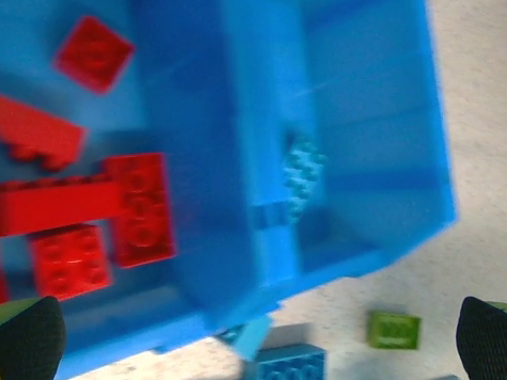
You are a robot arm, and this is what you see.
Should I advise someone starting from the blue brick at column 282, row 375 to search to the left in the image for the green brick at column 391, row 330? no
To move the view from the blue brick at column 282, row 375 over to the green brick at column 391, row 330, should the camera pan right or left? right
